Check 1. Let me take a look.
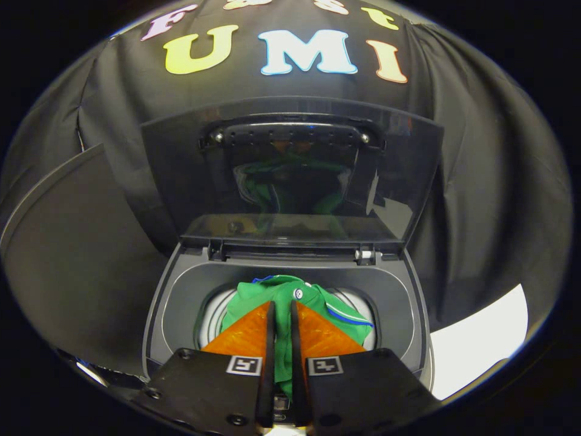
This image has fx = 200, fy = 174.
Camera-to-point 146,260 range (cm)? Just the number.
29

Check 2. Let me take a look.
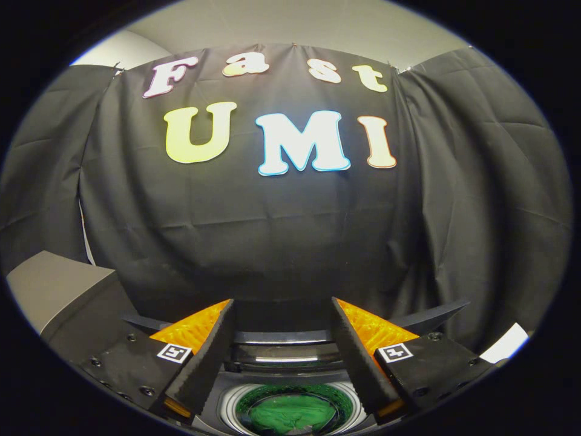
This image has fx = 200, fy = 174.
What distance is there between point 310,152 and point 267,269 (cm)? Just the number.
58

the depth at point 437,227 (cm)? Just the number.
67

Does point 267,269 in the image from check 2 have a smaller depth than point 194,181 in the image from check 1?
nope

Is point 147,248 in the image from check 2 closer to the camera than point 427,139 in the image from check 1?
nope

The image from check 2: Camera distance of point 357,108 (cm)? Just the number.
77

